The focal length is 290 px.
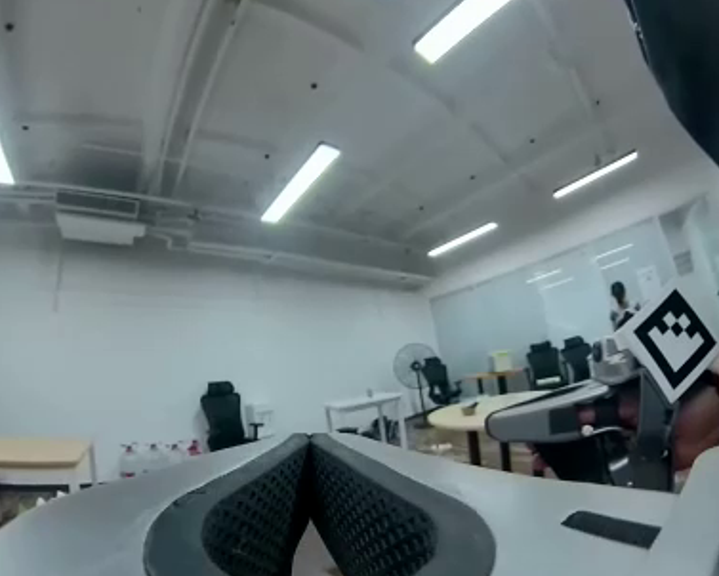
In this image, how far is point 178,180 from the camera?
9.230ft

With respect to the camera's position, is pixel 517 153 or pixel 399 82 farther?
pixel 517 153

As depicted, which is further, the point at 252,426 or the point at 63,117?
the point at 252,426

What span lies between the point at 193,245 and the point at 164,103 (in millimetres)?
1664

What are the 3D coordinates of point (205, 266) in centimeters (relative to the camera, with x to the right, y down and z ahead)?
(-208.0, -31.2, 353.9)

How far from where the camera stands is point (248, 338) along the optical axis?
3641 millimetres

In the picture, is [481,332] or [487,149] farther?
[481,332]

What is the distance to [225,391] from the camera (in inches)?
120.63

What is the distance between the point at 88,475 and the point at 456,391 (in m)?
5.535

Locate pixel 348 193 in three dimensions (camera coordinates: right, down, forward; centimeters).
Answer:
(-15.0, -145.3, 434.2)

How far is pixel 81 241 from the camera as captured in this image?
247.8cm

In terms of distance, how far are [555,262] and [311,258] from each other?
4.187m

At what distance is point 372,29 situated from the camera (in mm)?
2053

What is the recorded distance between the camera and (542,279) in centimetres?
488.0

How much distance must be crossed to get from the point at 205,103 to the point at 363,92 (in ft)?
5.154

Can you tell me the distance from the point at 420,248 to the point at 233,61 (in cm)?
433.0

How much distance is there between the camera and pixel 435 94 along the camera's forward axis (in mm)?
2885

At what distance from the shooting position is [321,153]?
2.236m

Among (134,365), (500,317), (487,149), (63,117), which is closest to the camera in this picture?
(63,117)

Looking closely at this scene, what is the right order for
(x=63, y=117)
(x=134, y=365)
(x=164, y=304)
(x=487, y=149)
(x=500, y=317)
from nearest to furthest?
(x=63, y=117) < (x=134, y=365) < (x=164, y=304) < (x=487, y=149) < (x=500, y=317)

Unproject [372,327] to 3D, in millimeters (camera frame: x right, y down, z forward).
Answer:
(251, 709, 5250)

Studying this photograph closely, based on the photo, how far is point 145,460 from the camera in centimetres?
216.7

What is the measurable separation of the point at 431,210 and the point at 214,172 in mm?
3831
